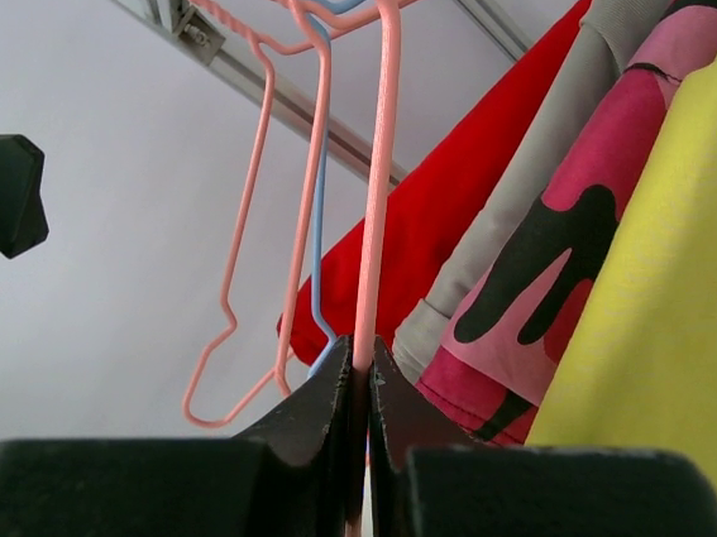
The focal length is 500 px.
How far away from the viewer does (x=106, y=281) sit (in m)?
0.65

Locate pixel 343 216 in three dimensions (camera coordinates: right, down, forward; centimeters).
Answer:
(-2.2, -7.7, 73.8)

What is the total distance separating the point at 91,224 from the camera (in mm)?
625

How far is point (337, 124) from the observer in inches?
22.84

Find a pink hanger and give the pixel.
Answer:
[379,158]

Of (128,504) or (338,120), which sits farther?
(338,120)

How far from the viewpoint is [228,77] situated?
534 millimetres

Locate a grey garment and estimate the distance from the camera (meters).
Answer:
(525,168), 0.241 meters

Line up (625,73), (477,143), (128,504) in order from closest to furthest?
(128,504) < (625,73) < (477,143)

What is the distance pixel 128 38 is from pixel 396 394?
0.62 m

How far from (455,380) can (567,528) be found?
0.634 feet

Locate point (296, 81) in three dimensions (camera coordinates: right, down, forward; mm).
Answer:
(-72, -219, 584)

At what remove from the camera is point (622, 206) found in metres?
0.20

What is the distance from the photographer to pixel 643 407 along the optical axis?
0.460 feet

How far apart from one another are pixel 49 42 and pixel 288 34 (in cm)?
26.4

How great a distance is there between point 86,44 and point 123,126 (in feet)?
0.31

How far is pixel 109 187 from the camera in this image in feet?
2.03

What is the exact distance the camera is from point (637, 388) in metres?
0.14

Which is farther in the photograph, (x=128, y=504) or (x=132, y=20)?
(x=132, y=20)
